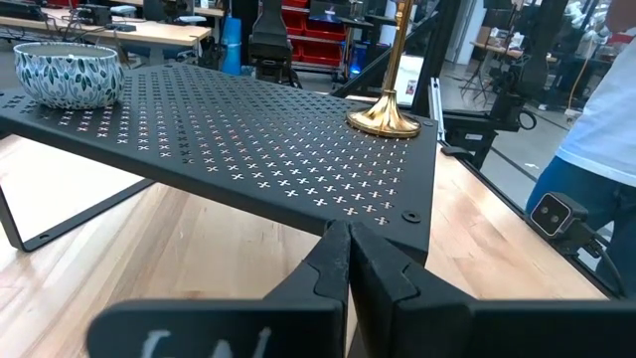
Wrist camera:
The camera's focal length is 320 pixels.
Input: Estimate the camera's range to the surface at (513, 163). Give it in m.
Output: 2.532
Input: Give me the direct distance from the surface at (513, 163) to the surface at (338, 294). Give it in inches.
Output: 114.5
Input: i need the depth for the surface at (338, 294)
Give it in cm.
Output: 6.0
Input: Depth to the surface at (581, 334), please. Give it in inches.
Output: 1.3
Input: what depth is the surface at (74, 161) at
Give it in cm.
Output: 40.2
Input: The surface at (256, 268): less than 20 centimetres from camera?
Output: no
